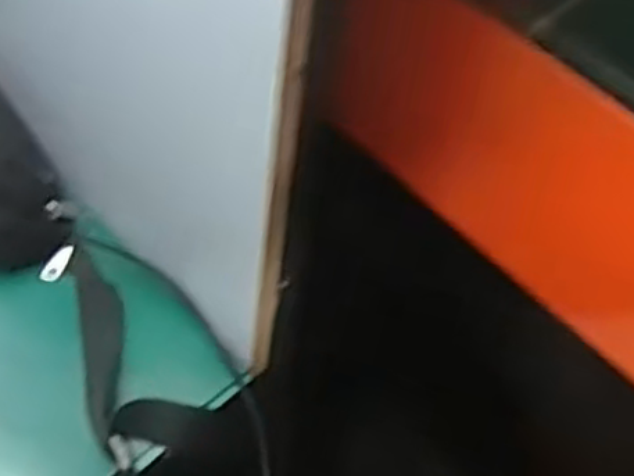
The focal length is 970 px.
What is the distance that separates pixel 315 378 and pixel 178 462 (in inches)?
10.96

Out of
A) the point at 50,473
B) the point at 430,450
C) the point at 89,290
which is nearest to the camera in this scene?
the point at 50,473

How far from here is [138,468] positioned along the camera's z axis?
645 millimetres

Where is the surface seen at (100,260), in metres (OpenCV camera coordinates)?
(-0.165, 0.017, 0.729)

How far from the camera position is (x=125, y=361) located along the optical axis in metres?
0.689

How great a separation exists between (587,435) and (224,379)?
713 millimetres

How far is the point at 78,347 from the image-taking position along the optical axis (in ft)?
2.287

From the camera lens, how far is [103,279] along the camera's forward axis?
720mm

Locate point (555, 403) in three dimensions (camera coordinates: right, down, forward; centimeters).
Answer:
(29.7, 20.8, 127.7)

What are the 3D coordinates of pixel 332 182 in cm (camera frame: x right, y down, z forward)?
(1.9, -7.2, 128.3)

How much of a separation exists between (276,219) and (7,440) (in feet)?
0.847

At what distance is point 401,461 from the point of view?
1310 millimetres

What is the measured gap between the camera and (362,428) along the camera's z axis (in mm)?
1320

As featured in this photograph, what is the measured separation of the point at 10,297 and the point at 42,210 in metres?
0.072

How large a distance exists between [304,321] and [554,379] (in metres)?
0.322

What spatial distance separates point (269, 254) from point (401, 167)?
94mm

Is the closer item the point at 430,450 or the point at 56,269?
the point at 56,269

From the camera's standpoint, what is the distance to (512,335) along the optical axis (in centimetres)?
129.3

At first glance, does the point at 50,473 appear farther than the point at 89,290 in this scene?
No

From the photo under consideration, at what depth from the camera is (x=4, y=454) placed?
643 mm

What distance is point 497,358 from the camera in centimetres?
129.9

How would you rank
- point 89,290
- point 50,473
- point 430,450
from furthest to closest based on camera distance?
point 430,450 > point 89,290 > point 50,473

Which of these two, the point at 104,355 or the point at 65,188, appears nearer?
the point at 104,355
